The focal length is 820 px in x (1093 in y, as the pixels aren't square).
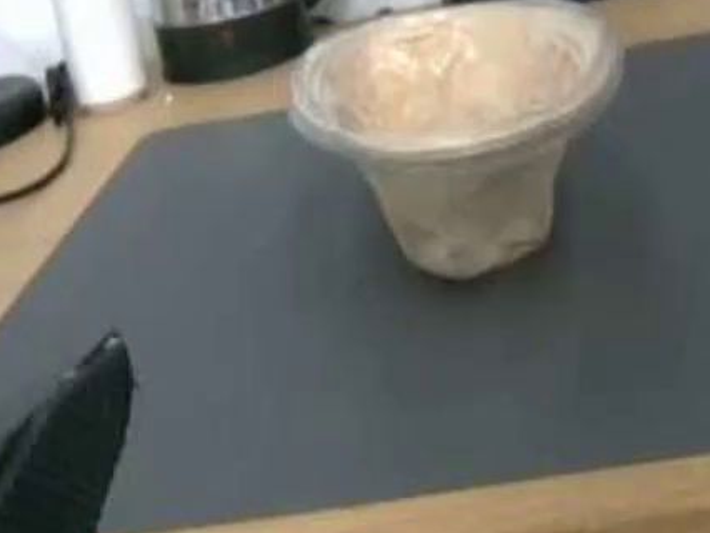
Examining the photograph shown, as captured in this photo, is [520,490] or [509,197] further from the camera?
[509,197]

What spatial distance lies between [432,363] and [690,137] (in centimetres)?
22.1

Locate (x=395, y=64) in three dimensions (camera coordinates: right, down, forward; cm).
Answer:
(2.3, -8.5, 45.2)

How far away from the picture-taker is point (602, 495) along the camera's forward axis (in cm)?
22.1

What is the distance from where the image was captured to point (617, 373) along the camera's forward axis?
274 millimetres

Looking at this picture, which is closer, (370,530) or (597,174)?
(370,530)

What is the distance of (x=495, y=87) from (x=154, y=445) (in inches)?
9.28

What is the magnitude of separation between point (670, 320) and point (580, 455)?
78 mm

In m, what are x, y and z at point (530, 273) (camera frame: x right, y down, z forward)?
(0.075, 0.002, 0.343)

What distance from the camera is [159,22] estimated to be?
759mm

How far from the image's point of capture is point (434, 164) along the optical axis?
0.288 metres

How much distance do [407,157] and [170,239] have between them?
0.664 feet

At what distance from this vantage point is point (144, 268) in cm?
42.4

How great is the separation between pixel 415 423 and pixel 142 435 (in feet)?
0.331

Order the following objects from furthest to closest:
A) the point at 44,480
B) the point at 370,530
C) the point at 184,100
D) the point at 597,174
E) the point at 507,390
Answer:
the point at 184,100
the point at 597,174
the point at 507,390
the point at 370,530
the point at 44,480

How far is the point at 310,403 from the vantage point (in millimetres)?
294

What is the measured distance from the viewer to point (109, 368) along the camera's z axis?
0.107 m

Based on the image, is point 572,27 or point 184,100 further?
point 184,100

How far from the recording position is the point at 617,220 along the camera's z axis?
37.3cm

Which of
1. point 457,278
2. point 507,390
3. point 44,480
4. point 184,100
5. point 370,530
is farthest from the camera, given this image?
point 184,100

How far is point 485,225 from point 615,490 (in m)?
0.122

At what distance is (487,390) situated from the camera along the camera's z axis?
28.1cm

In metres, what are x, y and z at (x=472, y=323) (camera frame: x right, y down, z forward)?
(0.047, 0.017, 0.318)
